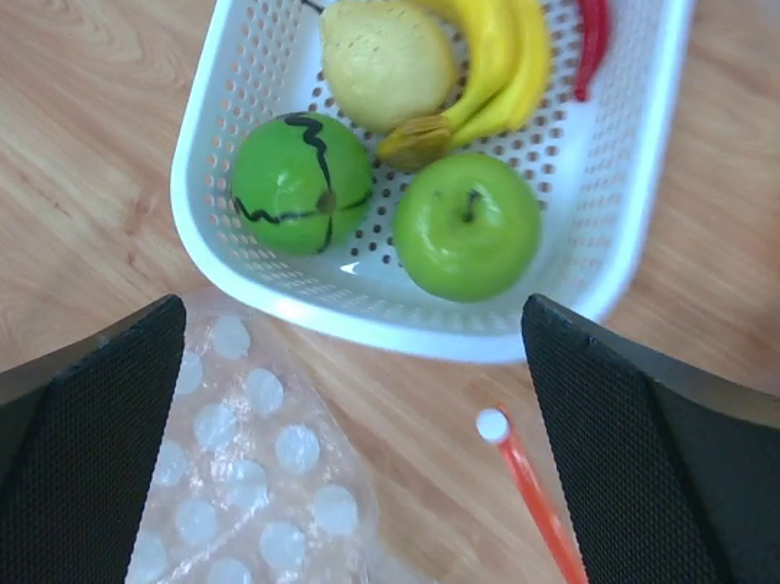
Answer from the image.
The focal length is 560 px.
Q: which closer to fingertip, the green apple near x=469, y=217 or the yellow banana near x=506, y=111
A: the green apple
